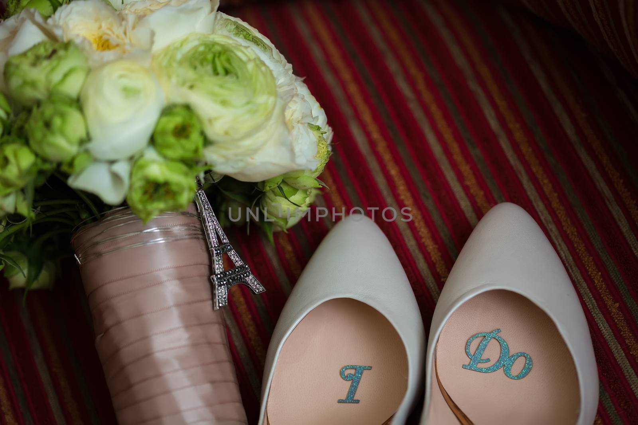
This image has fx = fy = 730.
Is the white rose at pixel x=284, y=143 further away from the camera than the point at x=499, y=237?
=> nope
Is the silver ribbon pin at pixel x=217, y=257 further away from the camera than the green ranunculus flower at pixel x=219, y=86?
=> yep
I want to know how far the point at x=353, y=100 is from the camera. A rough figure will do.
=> 53 cm
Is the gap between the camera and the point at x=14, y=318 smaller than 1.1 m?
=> yep
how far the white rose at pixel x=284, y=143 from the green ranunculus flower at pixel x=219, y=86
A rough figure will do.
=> 4 cm
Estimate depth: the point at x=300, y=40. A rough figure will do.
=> 55 cm
